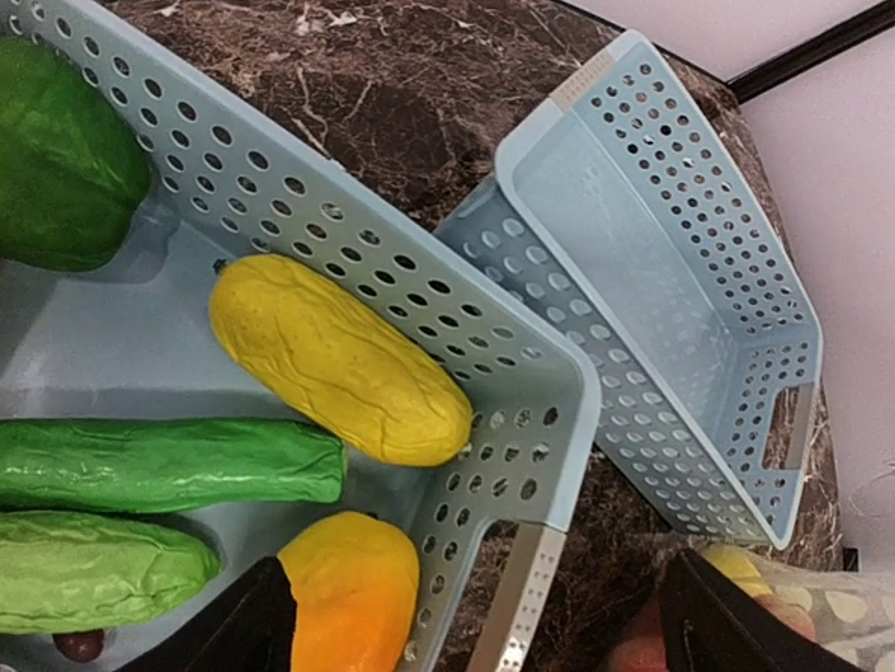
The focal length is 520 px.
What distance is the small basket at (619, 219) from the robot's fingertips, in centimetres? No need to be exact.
The gap is 31 cm.
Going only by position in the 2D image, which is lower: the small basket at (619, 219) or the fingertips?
In the 2D image, the fingertips appear lower than the small basket at (619, 219).
